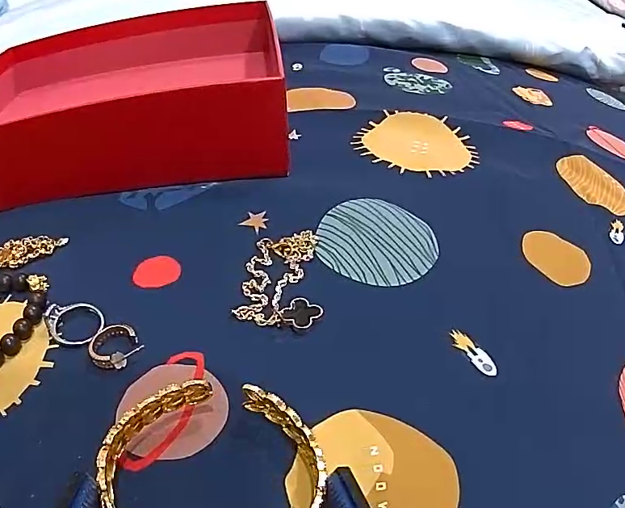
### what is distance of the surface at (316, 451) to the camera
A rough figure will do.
Roughly 0.12 metres.

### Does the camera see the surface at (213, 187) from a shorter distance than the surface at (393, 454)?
No

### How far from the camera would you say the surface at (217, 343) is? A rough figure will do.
Depth: 0.16 metres.

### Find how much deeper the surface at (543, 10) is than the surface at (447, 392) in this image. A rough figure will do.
0.45 metres.

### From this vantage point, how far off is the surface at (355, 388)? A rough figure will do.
Approximately 0.15 metres.

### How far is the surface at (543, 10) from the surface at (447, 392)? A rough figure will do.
I'd say 0.66 metres.

